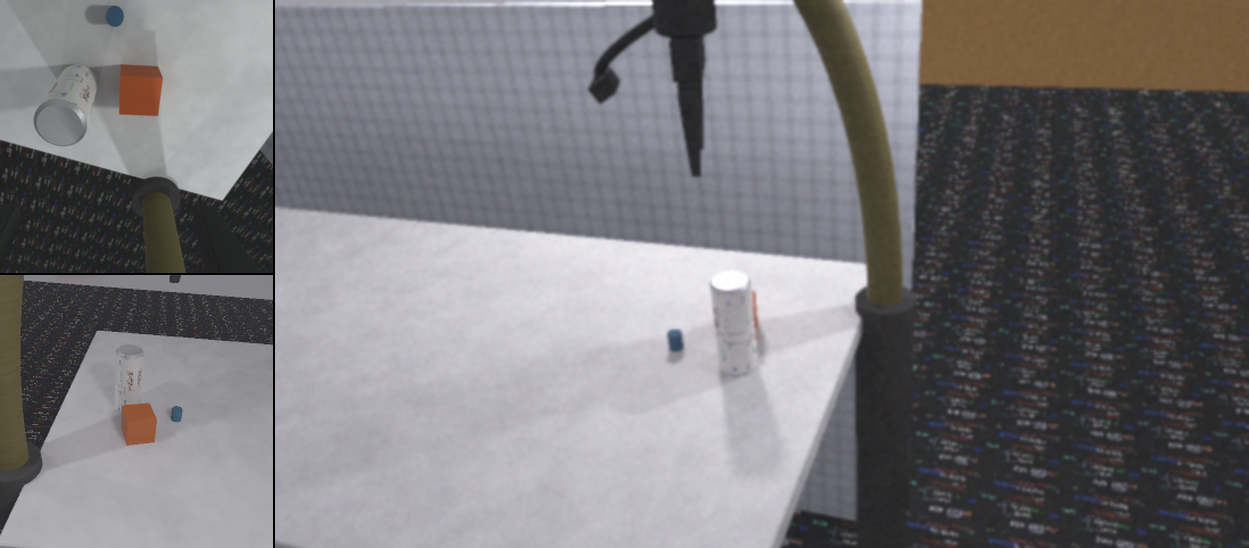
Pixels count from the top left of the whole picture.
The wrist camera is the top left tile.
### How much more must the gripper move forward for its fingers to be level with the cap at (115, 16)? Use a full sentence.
In the gripper's forward direction, the gap from the tips to the cap at (115, 16) measures 0.250 meters.

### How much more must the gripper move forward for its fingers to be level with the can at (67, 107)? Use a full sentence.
In the gripper's forward direction, the gap from the tips to the can at (67, 107) measures 0.139 meters.

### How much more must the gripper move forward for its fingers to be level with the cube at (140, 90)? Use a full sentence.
In the gripper's forward direction, the gap from the tips to the cube at (140, 90) measures 0.222 meters.

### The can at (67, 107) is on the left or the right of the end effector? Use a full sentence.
The side of the gripper that the can at (67, 107) is on is the left.

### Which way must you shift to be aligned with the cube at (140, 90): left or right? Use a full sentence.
To line up with the cube at (140, 90), the gripper must shift right.

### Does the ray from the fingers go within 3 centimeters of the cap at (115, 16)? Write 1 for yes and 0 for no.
0

